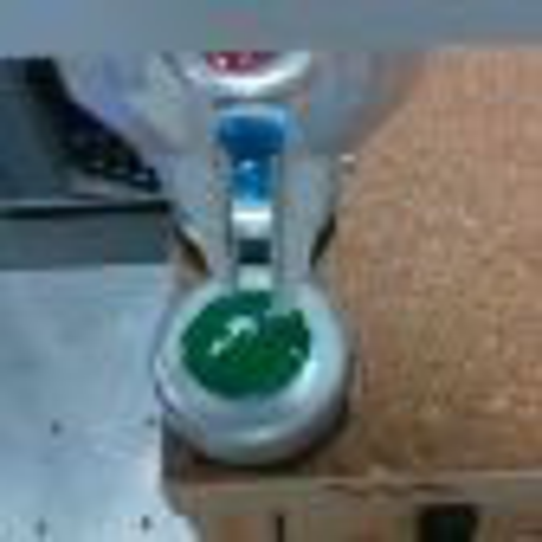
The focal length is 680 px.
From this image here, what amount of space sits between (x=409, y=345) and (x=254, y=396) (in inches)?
2.94

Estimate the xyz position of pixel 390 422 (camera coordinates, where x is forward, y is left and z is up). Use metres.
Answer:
(0.247, -0.041, -0.055)

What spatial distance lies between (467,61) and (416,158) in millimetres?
70

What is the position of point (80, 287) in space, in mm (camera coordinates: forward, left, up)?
(808, 233, -18)

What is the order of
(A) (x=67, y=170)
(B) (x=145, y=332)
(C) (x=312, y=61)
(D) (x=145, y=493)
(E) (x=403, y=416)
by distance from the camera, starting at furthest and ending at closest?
(A) (x=67, y=170) > (B) (x=145, y=332) > (D) (x=145, y=493) > (C) (x=312, y=61) > (E) (x=403, y=416)

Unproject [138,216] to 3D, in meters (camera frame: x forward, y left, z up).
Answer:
(2.077, 0.424, 0.171)

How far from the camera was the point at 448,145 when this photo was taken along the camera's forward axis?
0.316m

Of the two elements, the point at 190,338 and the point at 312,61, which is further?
the point at 312,61

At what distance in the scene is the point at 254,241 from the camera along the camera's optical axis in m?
0.256

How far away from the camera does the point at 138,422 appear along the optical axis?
0.711 meters

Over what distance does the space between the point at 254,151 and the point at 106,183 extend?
74.22 inches

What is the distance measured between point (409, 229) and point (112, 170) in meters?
1.856

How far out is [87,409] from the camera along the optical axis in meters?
0.721

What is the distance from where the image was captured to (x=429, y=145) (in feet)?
1.039

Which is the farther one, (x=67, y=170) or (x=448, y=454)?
(x=67, y=170)

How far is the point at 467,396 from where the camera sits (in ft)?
0.825

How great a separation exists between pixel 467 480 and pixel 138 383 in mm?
540

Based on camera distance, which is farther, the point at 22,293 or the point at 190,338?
the point at 22,293

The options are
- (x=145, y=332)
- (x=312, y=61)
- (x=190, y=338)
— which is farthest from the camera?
(x=145, y=332)

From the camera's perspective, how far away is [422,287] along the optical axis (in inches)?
10.89

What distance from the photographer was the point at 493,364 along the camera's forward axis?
258 mm

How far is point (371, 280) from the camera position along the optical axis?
0.279m

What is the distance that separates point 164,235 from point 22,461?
4.511 ft
